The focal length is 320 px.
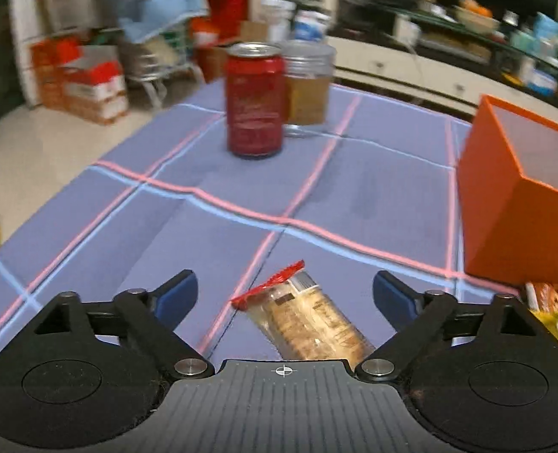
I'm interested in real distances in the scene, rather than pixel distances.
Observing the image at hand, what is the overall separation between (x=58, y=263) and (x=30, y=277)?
0.109 ft

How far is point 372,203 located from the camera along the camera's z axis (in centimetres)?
29.4

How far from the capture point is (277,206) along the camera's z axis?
28.8 cm

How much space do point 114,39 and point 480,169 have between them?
1409 millimetres

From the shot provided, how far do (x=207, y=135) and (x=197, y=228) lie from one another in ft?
0.527

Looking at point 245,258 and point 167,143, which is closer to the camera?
point 245,258

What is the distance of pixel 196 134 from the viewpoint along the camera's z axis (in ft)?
1.227

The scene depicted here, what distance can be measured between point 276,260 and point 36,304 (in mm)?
204

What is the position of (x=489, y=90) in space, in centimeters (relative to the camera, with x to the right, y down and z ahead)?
(99.3, -62.1, 115.6)

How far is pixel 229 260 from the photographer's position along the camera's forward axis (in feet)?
0.797

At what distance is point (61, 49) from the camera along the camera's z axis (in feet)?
3.480

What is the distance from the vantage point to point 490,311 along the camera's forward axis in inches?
3.16

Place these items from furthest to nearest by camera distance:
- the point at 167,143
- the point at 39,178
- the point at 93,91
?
the point at 93,91, the point at 39,178, the point at 167,143

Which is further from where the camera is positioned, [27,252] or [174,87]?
[174,87]

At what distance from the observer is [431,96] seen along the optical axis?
130.8cm

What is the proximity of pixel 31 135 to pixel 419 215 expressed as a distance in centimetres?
169.4

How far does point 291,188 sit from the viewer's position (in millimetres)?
308

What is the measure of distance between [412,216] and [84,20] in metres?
1.607

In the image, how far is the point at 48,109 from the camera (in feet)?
4.472

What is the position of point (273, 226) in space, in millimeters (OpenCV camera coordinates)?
(-5, 0, 270)

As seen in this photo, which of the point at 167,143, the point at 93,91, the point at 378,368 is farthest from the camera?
the point at 93,91

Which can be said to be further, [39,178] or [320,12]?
[320,12]

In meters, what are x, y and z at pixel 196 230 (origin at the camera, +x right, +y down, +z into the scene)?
(-0.069, 0.004, 0.263)
